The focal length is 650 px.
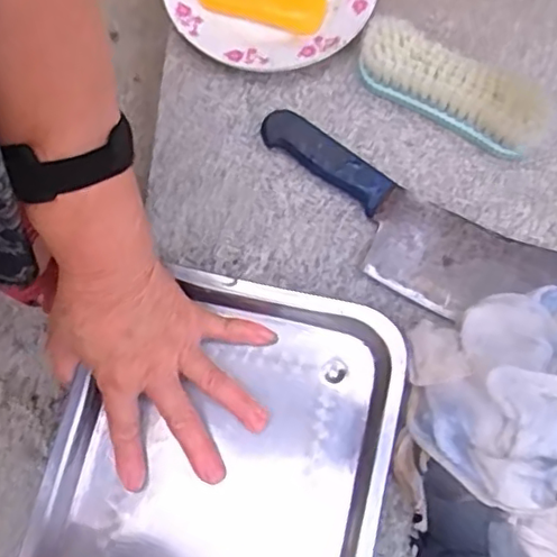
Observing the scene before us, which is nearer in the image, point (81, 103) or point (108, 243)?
point (81, 103)

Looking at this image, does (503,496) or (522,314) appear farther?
(522,314)

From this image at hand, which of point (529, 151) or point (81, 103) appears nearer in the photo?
point (81, 103)

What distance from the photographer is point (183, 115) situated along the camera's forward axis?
514 mm

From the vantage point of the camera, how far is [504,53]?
498 millimetres

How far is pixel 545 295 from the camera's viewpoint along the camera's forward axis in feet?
1.468

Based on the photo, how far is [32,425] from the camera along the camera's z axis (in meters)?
0.547

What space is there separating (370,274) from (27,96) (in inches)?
10.23

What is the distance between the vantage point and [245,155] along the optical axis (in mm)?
505

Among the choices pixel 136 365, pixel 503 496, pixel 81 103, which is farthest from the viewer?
pixel 136 365

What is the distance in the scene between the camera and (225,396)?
45.3cm

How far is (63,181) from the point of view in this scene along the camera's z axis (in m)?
0.365

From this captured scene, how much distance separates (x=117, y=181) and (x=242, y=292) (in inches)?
5.06

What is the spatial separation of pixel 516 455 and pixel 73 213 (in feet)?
0.953

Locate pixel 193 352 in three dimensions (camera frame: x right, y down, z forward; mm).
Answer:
(-58, 50, 455)

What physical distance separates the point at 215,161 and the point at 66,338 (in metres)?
0.169

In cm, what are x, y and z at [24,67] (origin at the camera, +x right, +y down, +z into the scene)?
(-12.1, -10.1, 31.3)

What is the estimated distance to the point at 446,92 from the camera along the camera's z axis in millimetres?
475

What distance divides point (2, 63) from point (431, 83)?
0.299m

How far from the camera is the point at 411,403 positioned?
1.430 feet

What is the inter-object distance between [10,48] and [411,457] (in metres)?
0.325

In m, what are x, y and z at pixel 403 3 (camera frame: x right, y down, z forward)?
(0.104, -0.228, 0.529)

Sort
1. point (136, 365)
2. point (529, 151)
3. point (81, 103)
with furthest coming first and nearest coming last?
point (529, 151), point (136, 365), point (81, 103)
